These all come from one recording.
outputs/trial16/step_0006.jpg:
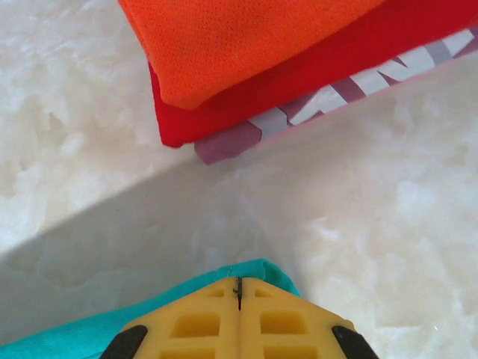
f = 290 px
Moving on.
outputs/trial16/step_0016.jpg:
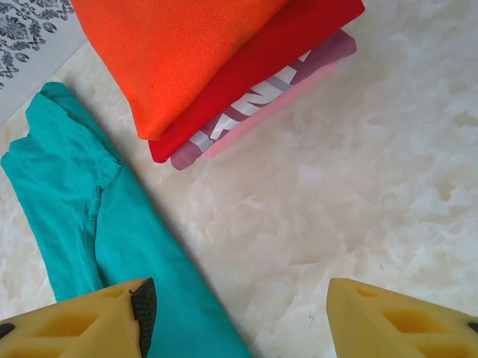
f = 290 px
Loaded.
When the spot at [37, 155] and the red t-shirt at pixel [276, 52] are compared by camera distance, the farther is the spot at [37, 155].
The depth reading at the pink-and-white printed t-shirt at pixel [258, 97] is 8.5 inches.
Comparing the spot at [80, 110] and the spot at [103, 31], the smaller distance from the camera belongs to the spot at [103, 31].
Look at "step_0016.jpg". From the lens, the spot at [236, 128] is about 9.5 inches away.
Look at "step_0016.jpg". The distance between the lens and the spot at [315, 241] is 8.7 inches.
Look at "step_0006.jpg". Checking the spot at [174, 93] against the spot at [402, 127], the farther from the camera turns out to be the spot at [402, 127].
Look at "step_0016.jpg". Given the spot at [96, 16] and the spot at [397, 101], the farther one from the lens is the spot at [96, 16].
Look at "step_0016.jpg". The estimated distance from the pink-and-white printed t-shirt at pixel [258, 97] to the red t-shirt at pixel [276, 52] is 1.3 inches.
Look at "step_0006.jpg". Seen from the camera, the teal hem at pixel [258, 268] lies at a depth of 6.2 inches.
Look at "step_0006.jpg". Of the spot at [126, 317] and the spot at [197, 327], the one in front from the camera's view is the spot at [197, 327].
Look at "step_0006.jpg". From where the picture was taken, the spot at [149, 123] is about 7.0 inches away.
